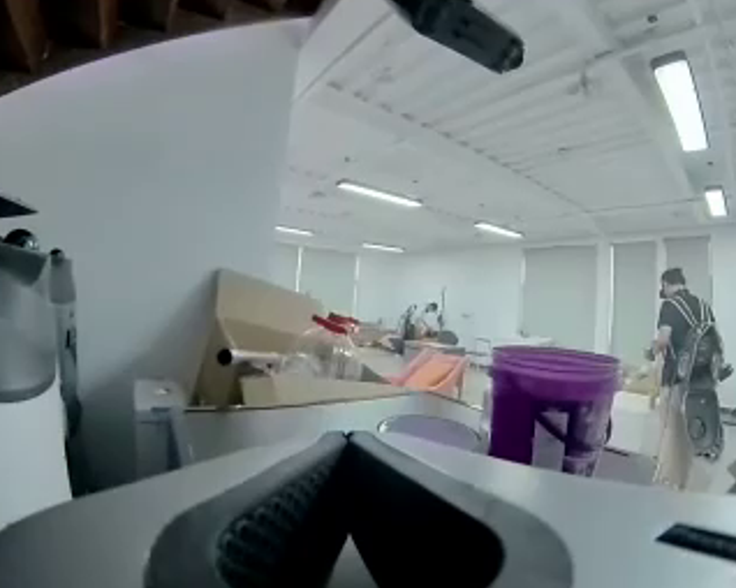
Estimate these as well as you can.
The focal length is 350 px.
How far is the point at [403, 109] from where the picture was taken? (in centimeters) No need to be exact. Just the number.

263

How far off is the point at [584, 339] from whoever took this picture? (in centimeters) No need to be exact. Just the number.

478

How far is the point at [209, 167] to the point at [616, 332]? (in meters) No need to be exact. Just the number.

5.56

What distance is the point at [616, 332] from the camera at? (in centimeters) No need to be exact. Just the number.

461

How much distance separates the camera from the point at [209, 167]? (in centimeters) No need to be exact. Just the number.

134

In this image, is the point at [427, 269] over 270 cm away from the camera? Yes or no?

yes

